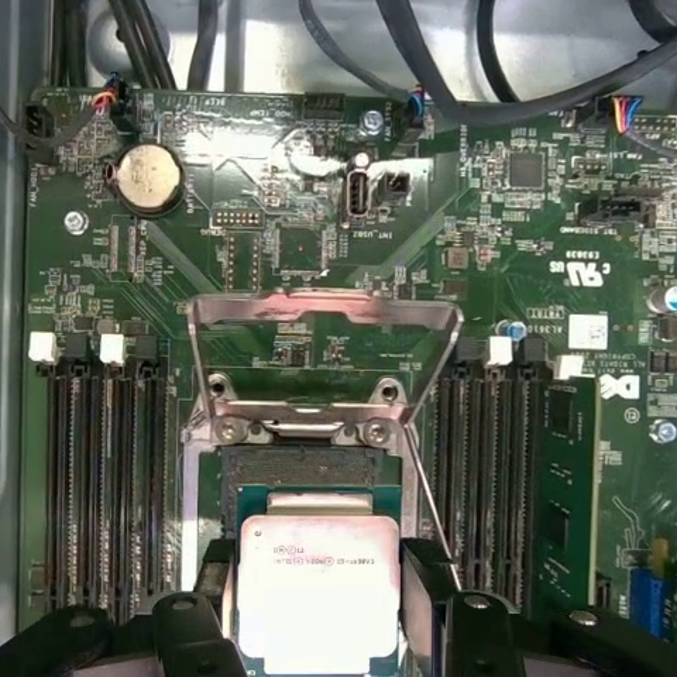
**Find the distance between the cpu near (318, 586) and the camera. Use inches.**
Looks like 5.7 inches.

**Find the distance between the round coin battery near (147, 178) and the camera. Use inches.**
Looks like 7.0 inches.

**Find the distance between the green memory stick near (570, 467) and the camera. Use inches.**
Looks like 6.5 inches.

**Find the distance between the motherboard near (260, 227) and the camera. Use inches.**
Looks like 7.3 inches.

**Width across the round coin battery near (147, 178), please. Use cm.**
I'd say 2.3 centimetres.

